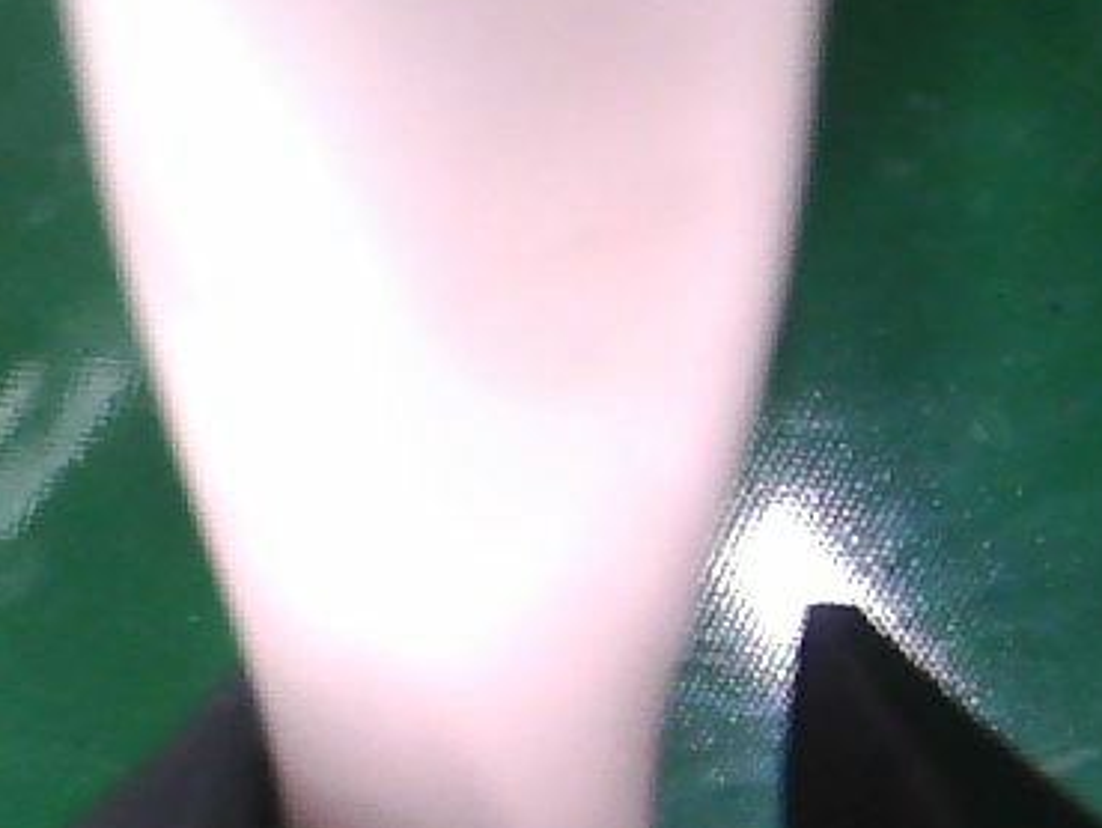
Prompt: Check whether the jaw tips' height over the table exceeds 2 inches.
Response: No

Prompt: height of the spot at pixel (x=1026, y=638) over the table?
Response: Around 0.0 inches

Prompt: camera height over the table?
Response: Around 5.1 inches

